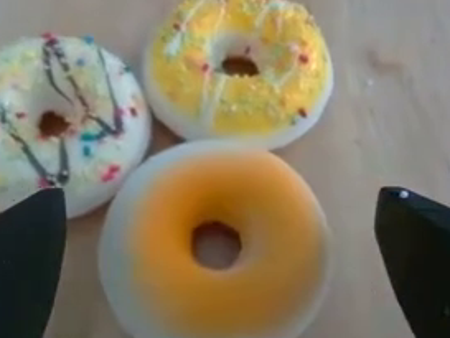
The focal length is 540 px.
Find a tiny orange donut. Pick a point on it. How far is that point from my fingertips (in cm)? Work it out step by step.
Where the fingertips would meet: pixel (235, 217), depth ~ 10.9 cm
Tiny orange donut: pixel (213, 317), depth ~ 10.3 cm
Ahead = object depth - fingertip depth = 10.3 - 10.9 = -0.6 cm
Right of the fingertips ~ -0.5 cm
Down from the fingertips ~ 1.8 cm
Total distance = sqrt(ahead**2 + right**2 + down**2) = sqrt((-0.6)**2 + (-0.5)**2 + 1.8**2) = 2.0 cm
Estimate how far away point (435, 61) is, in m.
0.157
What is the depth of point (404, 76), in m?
0.154
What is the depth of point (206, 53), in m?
0.137
